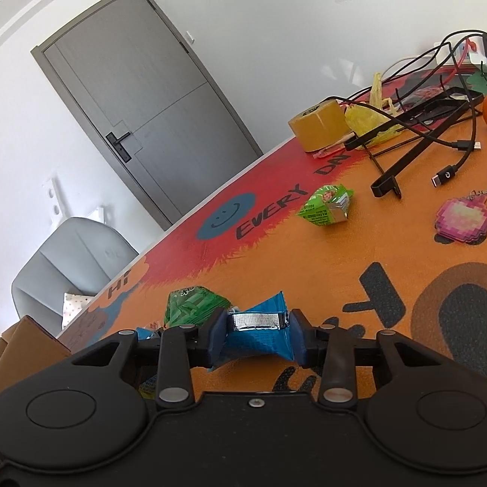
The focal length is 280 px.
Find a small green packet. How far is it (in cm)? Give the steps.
Location: (326, 206)
Edges: (311, 196), (347, 213)
Apparent size = sqrt((347 - 311)^2 + (213 - 196)^2) = 40 px
Real size ≈ 3.0 cm
Depth = focal length * real size / apparent size = 280 * 3.0 / 40 = 21.0 cm
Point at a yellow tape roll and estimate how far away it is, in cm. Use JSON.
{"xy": [320, 126], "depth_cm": 33.9}
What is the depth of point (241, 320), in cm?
12.4
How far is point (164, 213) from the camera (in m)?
1.785
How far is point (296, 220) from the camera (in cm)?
25.9
